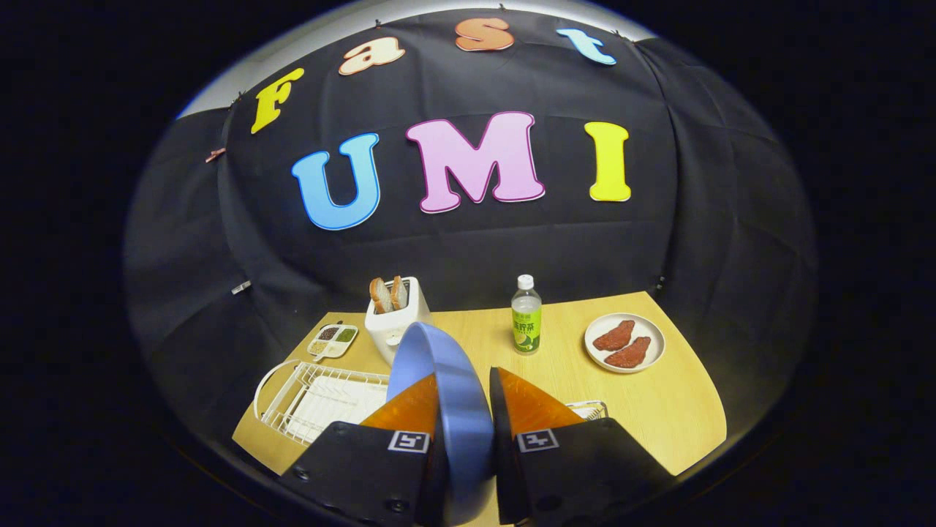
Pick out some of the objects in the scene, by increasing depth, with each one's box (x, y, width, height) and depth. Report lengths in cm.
- white wire dish rack: [253, 359, 136, 87]; 39.3 cm
- brown meat piece: [604, 337, 47, 31]; 41.2 cm
- white toaster: [364, 277, 69, 89]; 42.7 cm
- green labeled plastic bottle: [511, 274, 31, 80]; 44.4 cm
- brown meat piece: [593, 320, 42, 31]; 47.7 cm
- bread slice: [369, 277, 25, 37]; 48.6 cm
- bread slice: [390, 275, 18, 35]; 49.6 cm
- colorful letter cutout: [584, 122, 47, 79]; 52.3 cm
- colorful letter cutout: [292, 133, 88, 98]; 52.4 cm
- white round plate: [584, 313, 81, 60]; 53.1 cm
- colorful letter cutout: [406, 111, 140, 103]; 53.2 cm
- white divided sauce dish: [307, 324, 52, 38]; 57.9 cm

